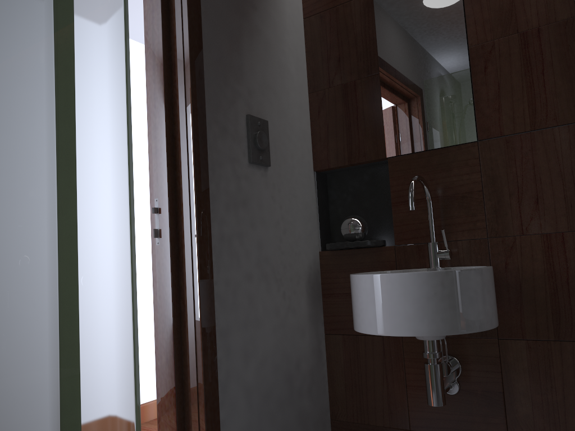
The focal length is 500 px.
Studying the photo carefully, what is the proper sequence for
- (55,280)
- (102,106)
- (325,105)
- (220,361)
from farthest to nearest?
(325,105) → (220,361) → (102,106) → (55,280)

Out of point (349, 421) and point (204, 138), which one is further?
point (349, 421)

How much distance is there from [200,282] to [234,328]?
0.66ft

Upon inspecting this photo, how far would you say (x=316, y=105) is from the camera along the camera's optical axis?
198 cm

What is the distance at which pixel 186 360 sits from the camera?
4.58 feet

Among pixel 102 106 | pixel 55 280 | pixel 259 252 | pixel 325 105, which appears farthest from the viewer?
pixel 325 105

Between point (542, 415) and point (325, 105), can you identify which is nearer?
point (542, 415)

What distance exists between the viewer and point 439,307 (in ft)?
4.23

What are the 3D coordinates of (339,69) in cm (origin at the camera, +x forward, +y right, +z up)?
(193, 20, 57)

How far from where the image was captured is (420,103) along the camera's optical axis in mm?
1737

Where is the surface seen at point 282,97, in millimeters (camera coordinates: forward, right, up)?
(1845, -20, 436)

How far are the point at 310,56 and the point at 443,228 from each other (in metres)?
0.88

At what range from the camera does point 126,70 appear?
0.31 metres

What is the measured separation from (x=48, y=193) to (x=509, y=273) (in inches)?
60.6

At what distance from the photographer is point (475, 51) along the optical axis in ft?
5.39

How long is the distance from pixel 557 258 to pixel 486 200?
27cm

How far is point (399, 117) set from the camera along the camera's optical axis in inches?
70.0

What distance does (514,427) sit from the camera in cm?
152

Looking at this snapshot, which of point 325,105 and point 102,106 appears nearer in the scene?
point 102,106

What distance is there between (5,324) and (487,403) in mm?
1627

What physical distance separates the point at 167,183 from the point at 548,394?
128 cm

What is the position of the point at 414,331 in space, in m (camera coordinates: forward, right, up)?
(1.30, 0.33, -0.30)

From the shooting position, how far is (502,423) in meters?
1.54
